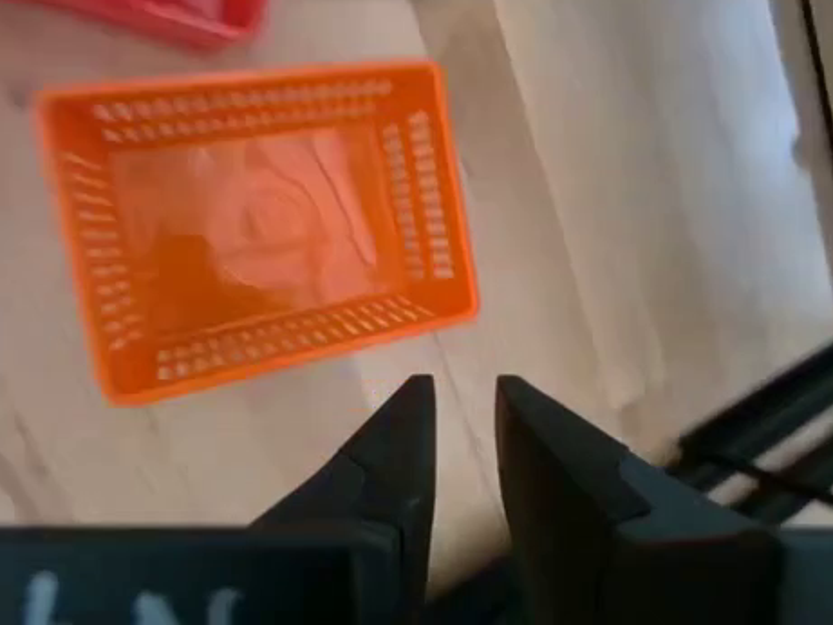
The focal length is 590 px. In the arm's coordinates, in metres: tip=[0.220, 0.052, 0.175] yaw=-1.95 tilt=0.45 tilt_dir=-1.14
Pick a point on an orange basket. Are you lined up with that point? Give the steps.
Orange basket: at (264, 221)
Where the gripper would land: (324, 329)
Offset right in the picture ≈ -0.024 m
Offset up in the picture ≈ 0.051 m
Picture right, in the arm's axes = (cos(yaw), sin(yaw)) = (cos(-1.95), sin(-1.95)) = (-0.370, -0.929)
Picture up, in the arm's axes = (-sin(yaw), cos(yaw)) = (0.929, -0.370)
Move = offset right × picture right + offset up × picture up = -0.024 × (-0.370, -0.929) + 0.051 × (0.929, -0.370) = (0.056, 0.003) m
Goal = tip + move = (0.220, 0.052) + (0.056, 0.003) = (0.276, 0.055) m
Length of the move = √(0.056² + 0.003²) = 0.056 m
Lined up (within 0.02 m)? 0.056 ≥ 0.02, so no
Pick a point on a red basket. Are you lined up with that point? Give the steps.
Red basket: at (196, 9)
Where the gripper would land: (324, 329)
Offset right in the picture ≈ -0.056 m
Offset up in the picture ≈ 0.148 m
Picture right, in the arm's axes = (cos(yaw), sin(yaw)) = (cos(-1.95), sin(-1.95)) = (-0.370, -0.929)
Picture up, in the arm's axes = (-sin(yaw), cos(yaw)) = (0.929, -0.370)
Move = offset right × picture right + offset up × picture up = -0.056 × (-0.370, -0.929) + 0.148 × (0.929, -0.370) = (0.158, -0.003) m
Goal = tip + move = (0.220, 0.052) + (0.158, -0.003) = (0.378, 0.049) m
Length of the move = √(0.158² + (-0.003)²) = 0.158 m
Lined up (within 0.02 m)? 0.158 ≥ 0.02, so no
